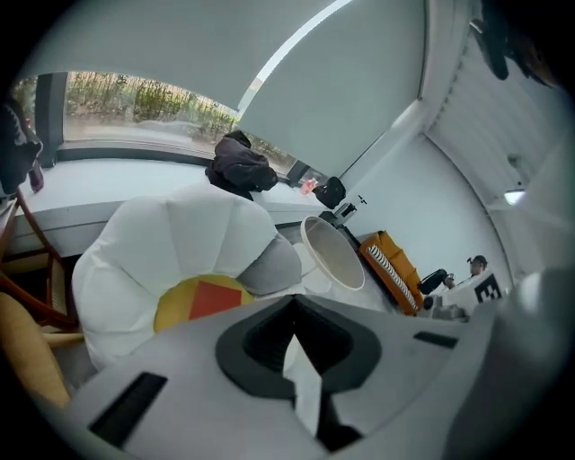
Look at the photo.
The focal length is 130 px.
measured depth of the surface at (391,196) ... 2.250 meters.
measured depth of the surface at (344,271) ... 1.028 meters.
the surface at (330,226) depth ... 1.141 meters.
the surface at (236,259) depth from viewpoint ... 0.557 meters.
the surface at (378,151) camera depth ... 1.555 meters.
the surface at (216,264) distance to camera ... 0.535 meters.
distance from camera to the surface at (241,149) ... 0.635 meters.
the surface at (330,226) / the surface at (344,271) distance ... 0.395 meters.
